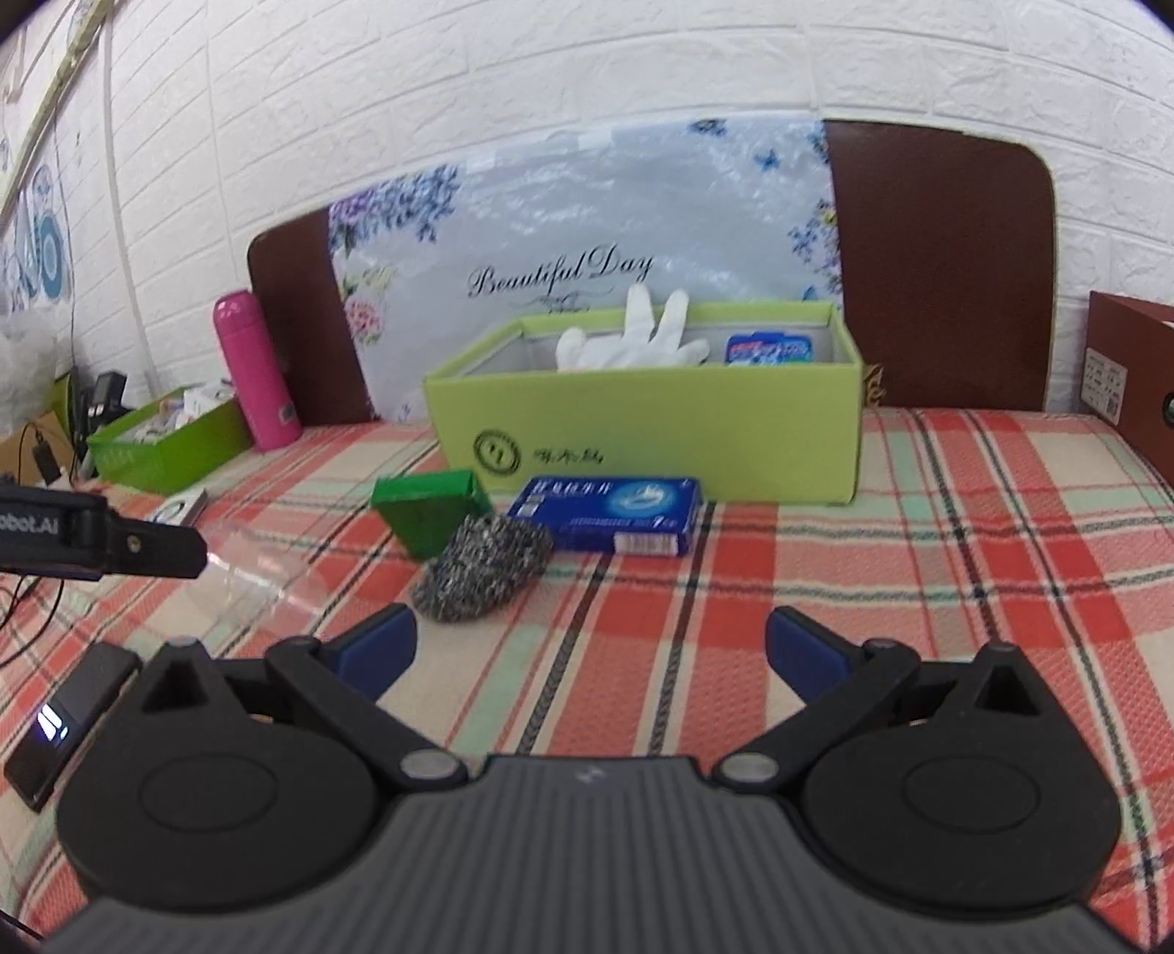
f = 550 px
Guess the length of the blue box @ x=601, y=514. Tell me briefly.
Looks like 108 mm.
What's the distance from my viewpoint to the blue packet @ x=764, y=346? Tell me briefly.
Looks like 309 mm.
